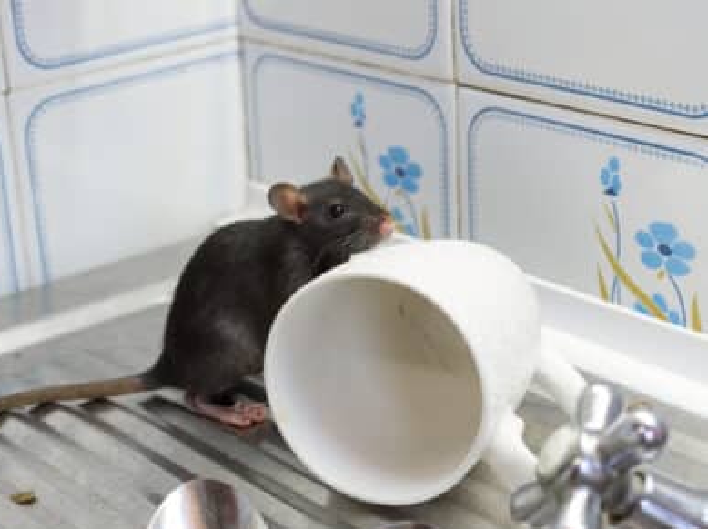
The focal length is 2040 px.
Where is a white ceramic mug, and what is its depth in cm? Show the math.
Position in the image: (412, 371)
Edges: (270, 404), (539, 339)
Size in the image = √((539 - 270)² + (404 - 339)²) = 277 px
True size ≈ 9.8 cm
Depth = focal length × true size / size in the image = 2040 × 9.8 / 277 = 72.2 cm
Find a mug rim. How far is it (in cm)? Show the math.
Position in the image: (481, 379)
Edges: (310, 282), (455, 484)
Size in the image = √((455 - 310)² + (484 - 282)²) = 249 px
True size ≈ 8.3 cm
Depth = focal length × true size / size in the image = 2040 × 8.3 / 249 = 68.0 cm
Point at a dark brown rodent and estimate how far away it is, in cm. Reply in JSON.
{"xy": [232, 300], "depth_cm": 78.1}
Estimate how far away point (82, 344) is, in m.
0.849
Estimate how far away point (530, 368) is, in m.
0.692
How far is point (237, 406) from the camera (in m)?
0.786
